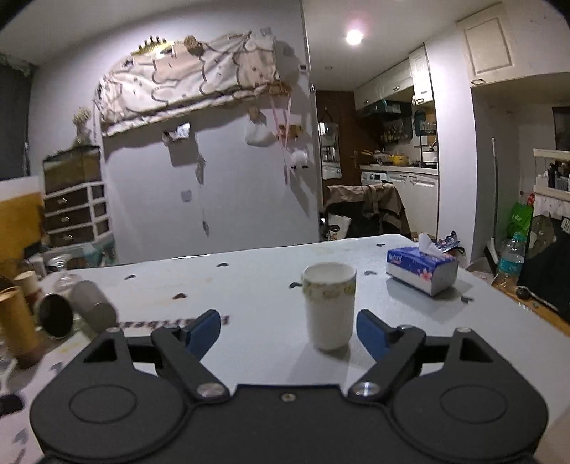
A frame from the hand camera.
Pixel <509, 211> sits 142.3 centimetres from the camera.
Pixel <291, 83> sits 114.6 centimetres from the camera.
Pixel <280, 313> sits 42.1 centimetres from the camera.
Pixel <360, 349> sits 31.6 centimetres from the camera.
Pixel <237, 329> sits 38.5 centimetres from the camera.
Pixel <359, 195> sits 132.1 centimetres from the camera.
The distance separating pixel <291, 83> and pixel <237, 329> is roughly 121.4 centimetres.
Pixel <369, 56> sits 189.1 centimetres from the camera.
